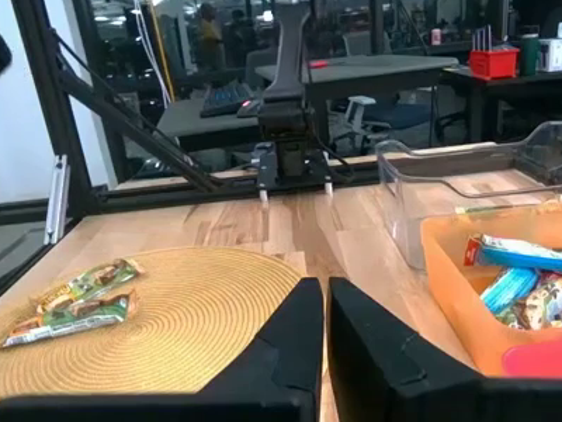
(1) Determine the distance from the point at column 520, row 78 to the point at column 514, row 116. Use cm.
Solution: 71.6 cm
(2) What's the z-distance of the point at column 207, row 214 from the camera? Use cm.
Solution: 72.0 cm
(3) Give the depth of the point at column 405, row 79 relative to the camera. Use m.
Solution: 1.110 m
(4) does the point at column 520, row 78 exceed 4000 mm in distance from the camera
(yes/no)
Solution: no
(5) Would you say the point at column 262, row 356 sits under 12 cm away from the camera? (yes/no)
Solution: yes
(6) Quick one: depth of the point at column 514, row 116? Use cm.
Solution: 283.3 cm
